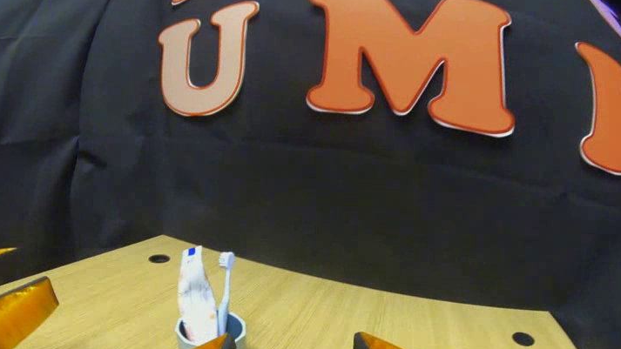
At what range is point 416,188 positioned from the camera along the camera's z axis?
1.449 feet

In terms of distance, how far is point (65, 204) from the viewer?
57.0 cm

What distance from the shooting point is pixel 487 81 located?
352mm

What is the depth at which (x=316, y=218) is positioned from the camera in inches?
20.38

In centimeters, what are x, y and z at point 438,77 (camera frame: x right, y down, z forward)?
(20.0, -18.2, 38.2)

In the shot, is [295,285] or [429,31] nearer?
[429,31]

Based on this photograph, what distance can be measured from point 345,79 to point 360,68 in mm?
33

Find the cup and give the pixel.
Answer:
(238, 335)

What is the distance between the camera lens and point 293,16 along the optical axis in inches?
16.65

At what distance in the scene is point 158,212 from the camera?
66.8cm

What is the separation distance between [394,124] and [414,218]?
0.183m

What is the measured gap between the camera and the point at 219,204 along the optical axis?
0.585 meters

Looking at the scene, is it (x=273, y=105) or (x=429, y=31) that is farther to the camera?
(x=273, y=105)

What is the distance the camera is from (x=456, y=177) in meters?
0.414

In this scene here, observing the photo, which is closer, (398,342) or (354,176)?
(398,342)

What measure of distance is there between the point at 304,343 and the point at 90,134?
0.801 meters

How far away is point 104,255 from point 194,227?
27.5cm

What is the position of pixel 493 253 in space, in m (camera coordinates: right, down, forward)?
(0.341, 0.145, 0.413)
